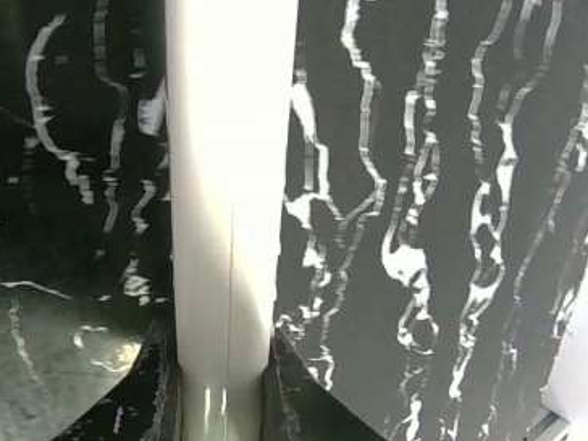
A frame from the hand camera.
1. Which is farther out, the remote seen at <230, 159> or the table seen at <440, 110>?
table
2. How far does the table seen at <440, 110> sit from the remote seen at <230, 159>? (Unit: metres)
0.144
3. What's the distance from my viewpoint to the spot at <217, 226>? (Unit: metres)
0.097
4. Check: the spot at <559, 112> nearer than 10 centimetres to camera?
No
